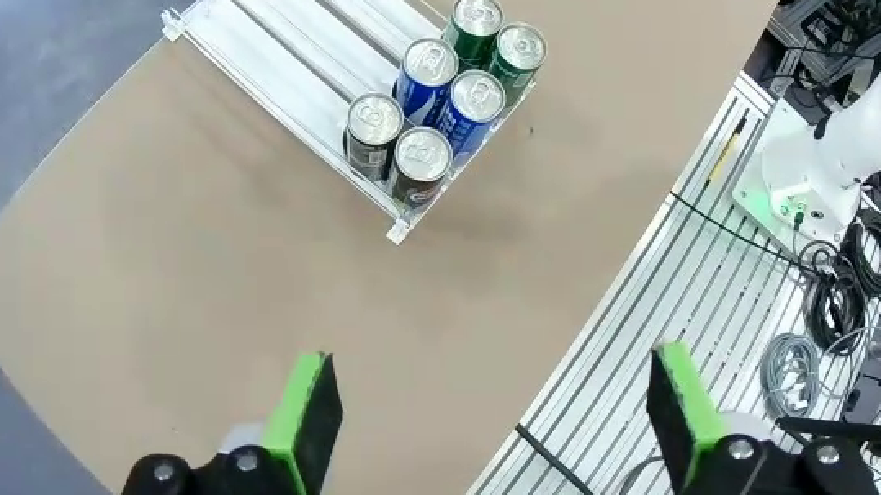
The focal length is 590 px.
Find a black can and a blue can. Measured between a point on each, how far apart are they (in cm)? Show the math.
Black can: at (420, 154), depth ≈ 52.2 cm
Blue can: at (424, 77), depth ≈ 52.6 cm
Offset across the image ≈ 7.0 cm
Depth offset = 52.6 − 52.2 = 0.4 cm
Straight-line distance = √(offset across the image² + depth offset²) = √(7.0² + 0.4²) = 7.0 cm
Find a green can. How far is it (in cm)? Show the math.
Position in the image: (518, 56)
Edges: (495, 50), (535, 75)
Size in pixels = √((535 − 495)² + (75 − 50)²) = 47 px
True size ≈ 4.7 cm
Distance = focal length × true size ÷ size in pixels = 590 × 4.7 ÷ 47 = 59.0 cm
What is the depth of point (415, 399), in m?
0.58
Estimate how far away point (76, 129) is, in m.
0.56
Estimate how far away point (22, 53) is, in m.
1.36
